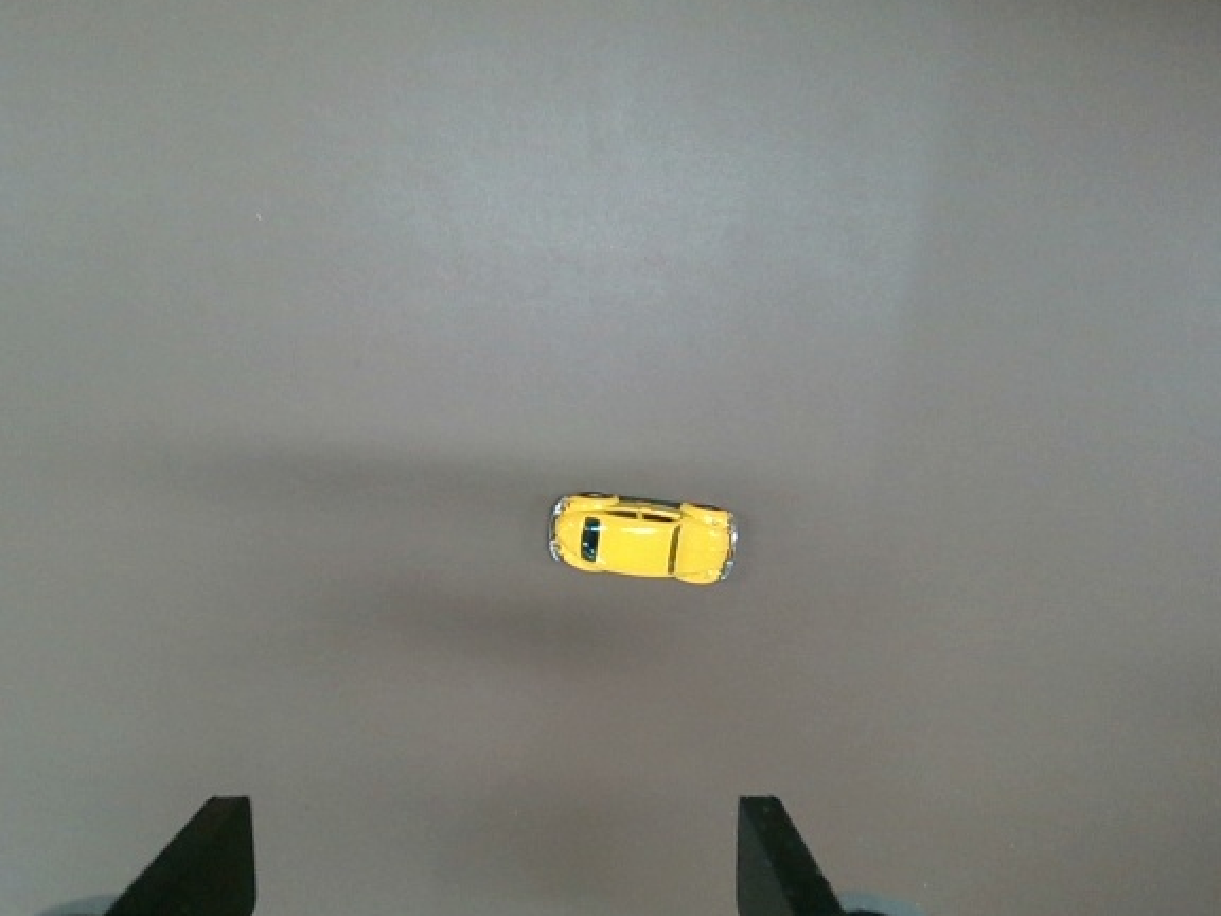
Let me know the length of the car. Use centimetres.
11.3

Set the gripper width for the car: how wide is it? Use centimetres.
4.4

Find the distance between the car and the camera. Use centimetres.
48.0

